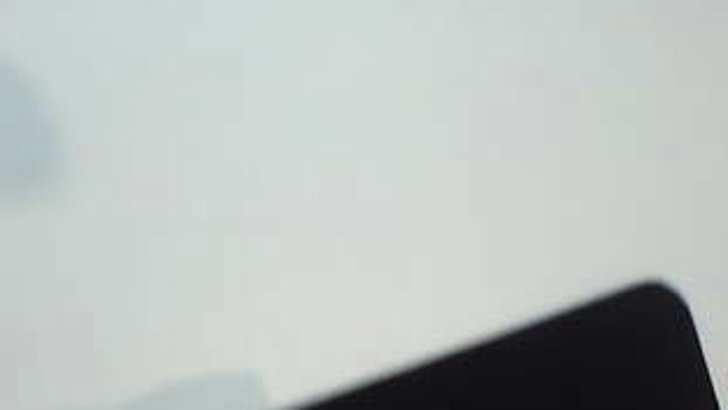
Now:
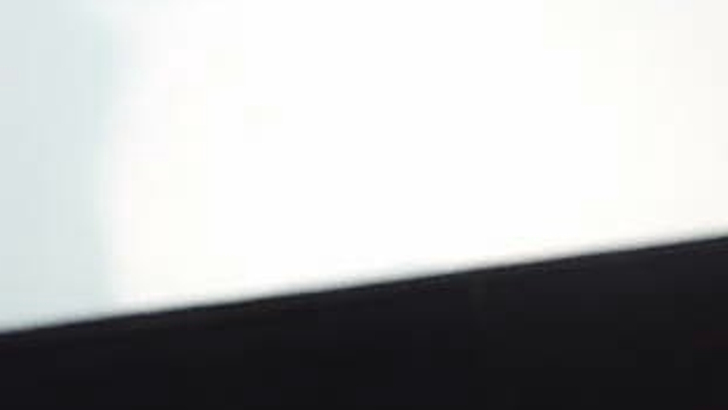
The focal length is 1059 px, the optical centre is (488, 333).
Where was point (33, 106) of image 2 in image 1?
out of view
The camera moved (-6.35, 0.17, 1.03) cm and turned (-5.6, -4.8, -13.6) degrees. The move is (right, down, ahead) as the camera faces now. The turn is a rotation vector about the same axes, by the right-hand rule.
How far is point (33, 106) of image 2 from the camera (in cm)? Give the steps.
Same point in image 1: out of view, so can't triangulate
Depth by eye ≈ 14.0 cm
